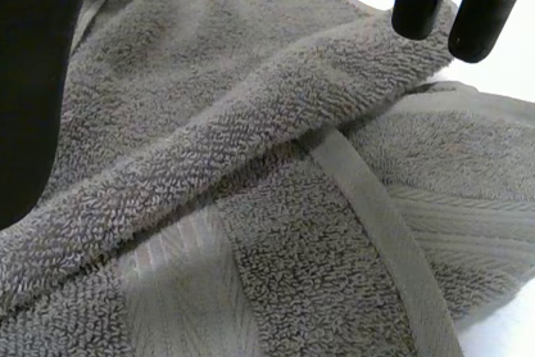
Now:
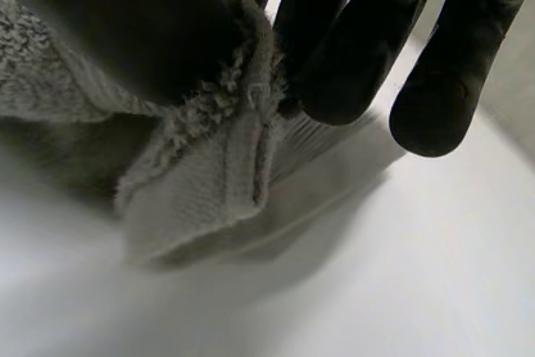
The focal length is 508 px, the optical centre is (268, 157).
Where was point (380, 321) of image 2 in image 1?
out of view
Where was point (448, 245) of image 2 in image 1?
out of view
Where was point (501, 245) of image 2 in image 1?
out of view
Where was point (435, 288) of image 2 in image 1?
out of view
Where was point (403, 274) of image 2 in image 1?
out of view
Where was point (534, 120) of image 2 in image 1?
out of view
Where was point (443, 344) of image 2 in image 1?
out of view
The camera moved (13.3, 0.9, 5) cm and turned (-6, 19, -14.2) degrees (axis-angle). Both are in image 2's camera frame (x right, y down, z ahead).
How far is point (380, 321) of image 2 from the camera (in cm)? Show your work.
Same point in image 1: out of view, so can't triangulate
Estimated depth ≈ 28.7 cm
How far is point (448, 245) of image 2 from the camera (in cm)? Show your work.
Same point in image 1: out of view, so can't triangulate
Estimated depth ≈ 37.6 cm
